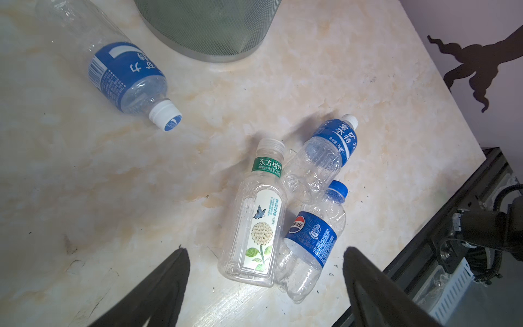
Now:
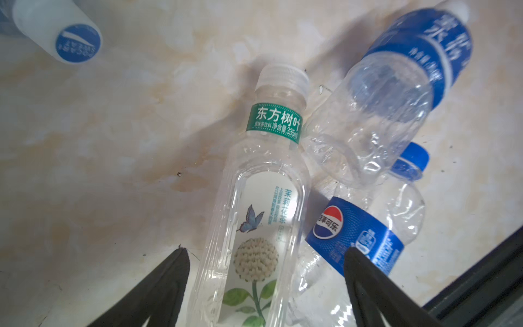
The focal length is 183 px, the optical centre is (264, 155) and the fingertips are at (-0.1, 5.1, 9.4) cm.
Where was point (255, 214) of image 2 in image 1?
[261, 210]
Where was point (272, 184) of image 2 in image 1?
[269, 195]
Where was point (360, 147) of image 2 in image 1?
[310, 179]
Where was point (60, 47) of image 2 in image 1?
[167, 125]
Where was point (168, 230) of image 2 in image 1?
[197, 233]
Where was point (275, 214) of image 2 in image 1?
[271, 211]
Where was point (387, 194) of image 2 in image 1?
[326, 206]
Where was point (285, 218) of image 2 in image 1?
[275, 213]
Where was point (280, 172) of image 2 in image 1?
[273, 190]
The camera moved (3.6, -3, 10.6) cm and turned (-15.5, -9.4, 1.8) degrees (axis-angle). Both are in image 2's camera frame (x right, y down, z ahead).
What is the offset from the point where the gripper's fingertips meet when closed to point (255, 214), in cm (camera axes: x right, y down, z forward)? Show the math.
Match in image 1: (261, 210)
Lens distortion: small
Without the rotation = (261, 210) rotated by (15.5, 9.4, -1.8) degrees = (292, 159)
Shift in y = 159 - 214 = -55 px
Pixels from centre = 159 - 155 = 4 px
Depth = (focal length * move down - pixels from centre * move ahead) / shift = (183 * (-3) - 4 * 10.6) / (-55) = (-549 - 42.4) / (-55) = -591.4 / (-55) = 10.8 cm
Right of the camera: about -0.6 cm
Down from the camera: about 3.2 cm
Offset = (right, down, depth) - fingertips = (-0.6, 3.2, 10.8) - (-0.1, 5.1, 9.4) = (-0.5, -1.9, 1.4) cm
If I closed now, would that point be between the fingertips? no
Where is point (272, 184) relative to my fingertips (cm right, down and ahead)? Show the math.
Match in image 1: (269, 195)
Lens distortion: small
Without the rotation = (269, 195) rotated by (15.5, 9.4, -1.8) degrees = (300, 144)
Shift in y = 144 - 184 = -40 px
Pixels from centre = 144 - 155 = -11 px
Depth = (focal length * move down - pixels from centre * move ahead) / shift = (183 * (-3) - (-11) * 10.6) / (-40) = (-549 - (-116.6)) / (-40) = -432.4 / (-40) = 10.8 cm
Right of the camera = (x - centre x) * depth / focal length = (272 - 264) * 10.8 / 183 = 0.5 cm
Down from the camera = (y - centre y) * depth / focal length = (184 - 155) * 10.8 / 183 = 1.7 cm
Offset = (right, down, depth) - fingertips = (0.5, 1.7, 10.8) - (-0.1, 5.1, 9.4) = (0.6, -3.4, 1.4) cm
If I closed now, would that point be between the fingertips? no
